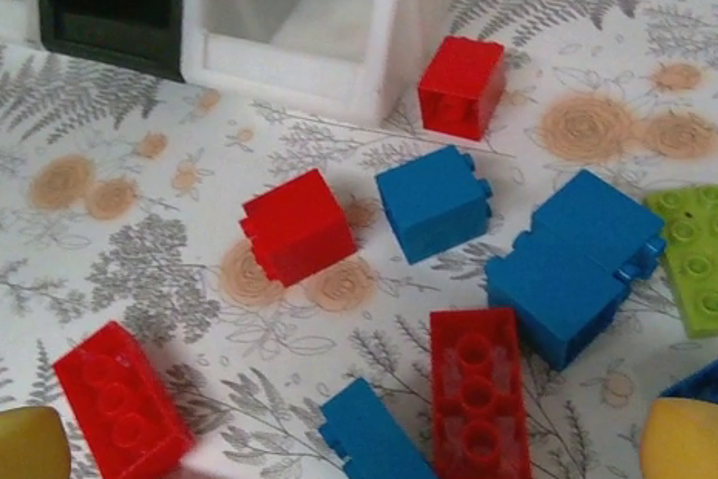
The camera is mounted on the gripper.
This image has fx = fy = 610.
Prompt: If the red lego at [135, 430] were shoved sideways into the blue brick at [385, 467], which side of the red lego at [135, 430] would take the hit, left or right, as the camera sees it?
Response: Right.

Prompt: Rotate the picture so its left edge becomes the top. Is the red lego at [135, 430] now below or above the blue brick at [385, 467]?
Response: Above.

